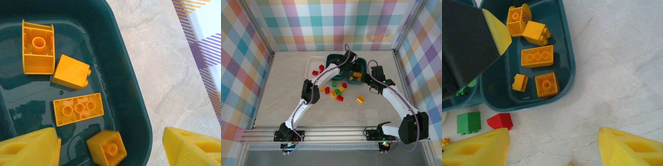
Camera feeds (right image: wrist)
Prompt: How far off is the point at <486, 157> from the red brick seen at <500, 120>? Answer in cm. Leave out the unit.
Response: 19.5

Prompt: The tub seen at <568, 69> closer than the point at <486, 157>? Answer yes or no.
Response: No

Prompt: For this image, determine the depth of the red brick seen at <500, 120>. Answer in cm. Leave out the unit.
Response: 24.5

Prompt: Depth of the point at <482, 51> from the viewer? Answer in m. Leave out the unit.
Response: 0.098

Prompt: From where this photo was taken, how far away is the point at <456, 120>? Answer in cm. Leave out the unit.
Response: 32.5

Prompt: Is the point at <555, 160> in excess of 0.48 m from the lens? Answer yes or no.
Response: No

